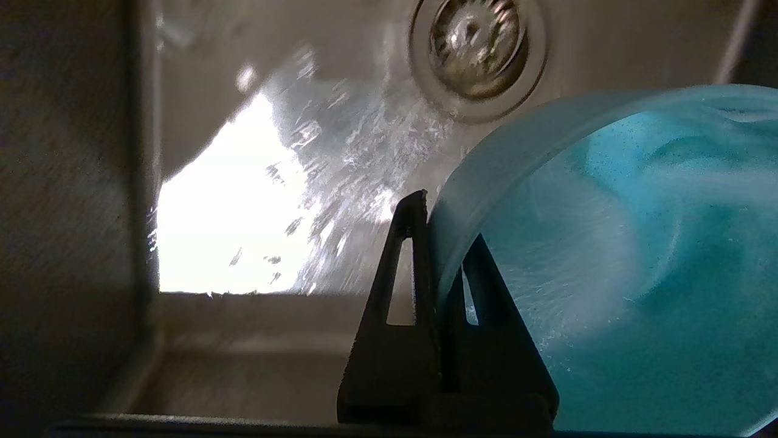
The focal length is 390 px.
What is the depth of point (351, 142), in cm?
30.2
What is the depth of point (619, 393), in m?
0.153
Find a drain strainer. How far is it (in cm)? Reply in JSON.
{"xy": [476, 37], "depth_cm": 30.1}
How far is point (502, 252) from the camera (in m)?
0.159
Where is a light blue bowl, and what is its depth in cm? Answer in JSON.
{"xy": [614, 192], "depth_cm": 14.9}
